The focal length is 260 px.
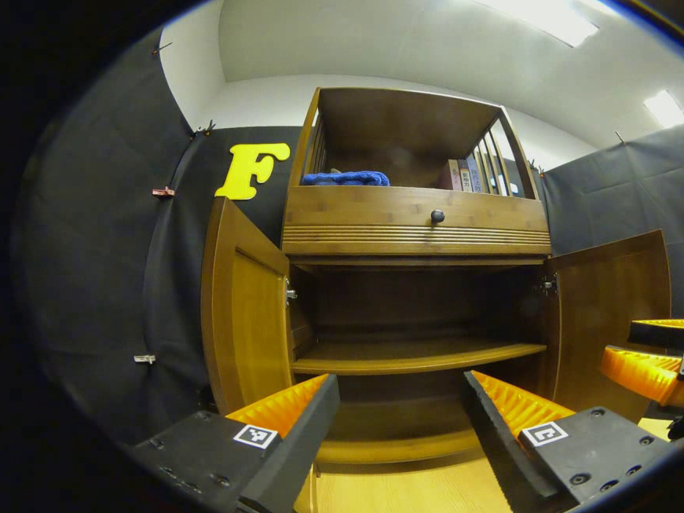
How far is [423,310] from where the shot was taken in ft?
2.431

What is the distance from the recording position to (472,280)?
2.482 feet

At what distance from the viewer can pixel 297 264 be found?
0.459m

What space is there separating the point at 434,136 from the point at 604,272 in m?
0.776

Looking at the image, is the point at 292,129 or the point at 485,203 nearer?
the point at 485,203

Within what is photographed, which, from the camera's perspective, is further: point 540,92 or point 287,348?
point 540,92

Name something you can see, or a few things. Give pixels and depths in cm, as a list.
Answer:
- shoe cabinet [415, 232]: 44.4 cm

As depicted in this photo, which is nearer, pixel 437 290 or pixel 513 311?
pixel 513 311

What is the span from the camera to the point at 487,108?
592 millimetres

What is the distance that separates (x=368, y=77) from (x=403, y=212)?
6.331 ft

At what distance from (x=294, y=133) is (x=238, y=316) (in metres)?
1.141

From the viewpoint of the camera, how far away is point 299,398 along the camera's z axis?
0.115 metres

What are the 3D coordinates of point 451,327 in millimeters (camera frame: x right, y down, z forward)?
(345, 265, 721)

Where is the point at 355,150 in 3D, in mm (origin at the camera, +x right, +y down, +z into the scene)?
(35, -480, 926)

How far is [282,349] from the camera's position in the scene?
1.245ft

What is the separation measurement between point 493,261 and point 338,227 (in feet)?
1.036

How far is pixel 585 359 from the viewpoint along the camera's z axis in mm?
258

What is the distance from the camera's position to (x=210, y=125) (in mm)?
1023
